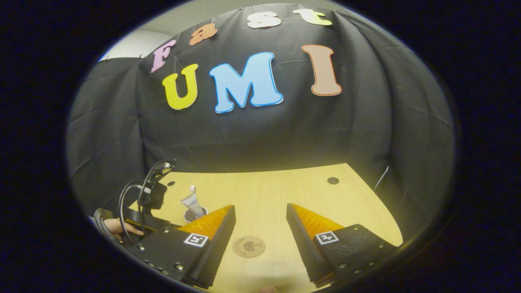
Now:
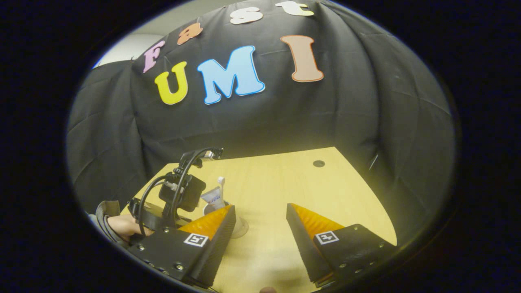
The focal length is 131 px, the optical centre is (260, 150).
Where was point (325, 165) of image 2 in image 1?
[339, 182]
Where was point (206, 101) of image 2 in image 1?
[217, 110]
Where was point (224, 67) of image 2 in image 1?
[240, 74]
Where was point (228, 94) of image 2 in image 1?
[242, 104]
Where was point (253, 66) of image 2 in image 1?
[271, 74]
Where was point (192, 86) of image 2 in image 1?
[202, 92]
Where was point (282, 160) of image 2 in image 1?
[296, 176]
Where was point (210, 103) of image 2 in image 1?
[221, 112]
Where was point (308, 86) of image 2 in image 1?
[326, 100]
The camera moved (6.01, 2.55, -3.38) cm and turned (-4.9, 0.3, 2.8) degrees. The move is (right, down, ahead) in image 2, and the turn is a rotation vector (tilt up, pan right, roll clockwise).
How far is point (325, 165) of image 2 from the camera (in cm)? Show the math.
Same point in image 1: (339, 182)
Lens distortion: too large to triangulate
Estimated depth ≈ 51.2 cm
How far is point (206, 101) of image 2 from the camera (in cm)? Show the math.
Same point in image 1: (217, 110)
Lens distortion: too large to triangulate
Estimated depth ≈ 63.3 cm
